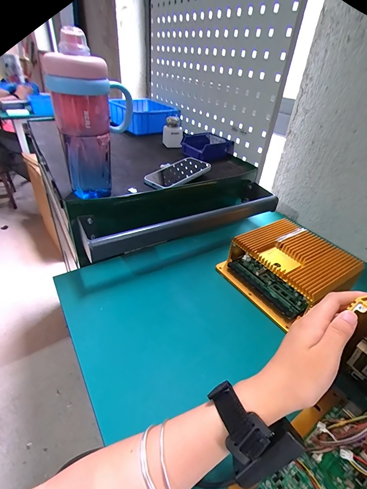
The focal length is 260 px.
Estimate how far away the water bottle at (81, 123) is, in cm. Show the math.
Endpoints: (66, 26), (109, 195)
Real size ≈ 29.3 cm
Size in the image = √((109 - 66)² + (195 - 26)²) = 174 px
Depth = focal length × real size / size in the image = 260 × 29.3 / 174 = 43.8 cm
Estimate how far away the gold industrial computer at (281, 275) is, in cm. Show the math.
Endpoints: (216, 270), (364, 265)
Real size ≈ 28.2 cm
Size in the image = √((364 - 216)² + (270 - 265)²) = 148 px
Depth = focal length × real size / size in the image = 260 × 28.2 / 148 = 49.5 cm
